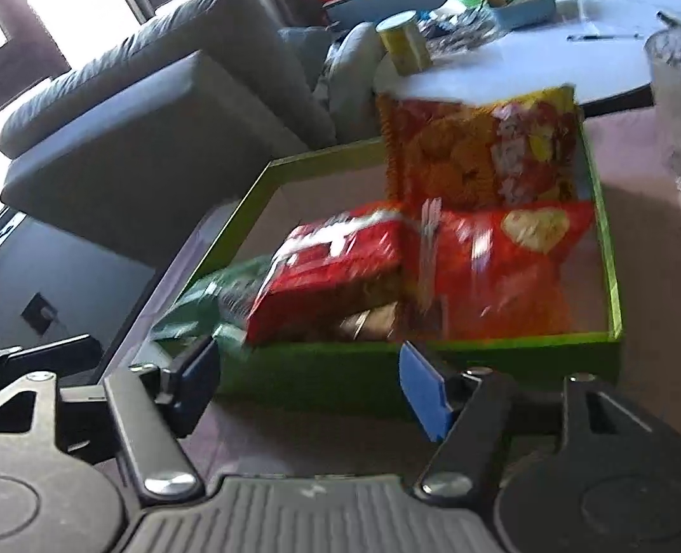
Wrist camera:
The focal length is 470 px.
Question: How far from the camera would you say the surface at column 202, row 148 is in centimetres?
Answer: roughly 59.5cm

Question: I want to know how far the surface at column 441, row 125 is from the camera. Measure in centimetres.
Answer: roughly 28.7cm

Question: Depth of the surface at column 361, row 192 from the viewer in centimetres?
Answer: roughly 40.3cm

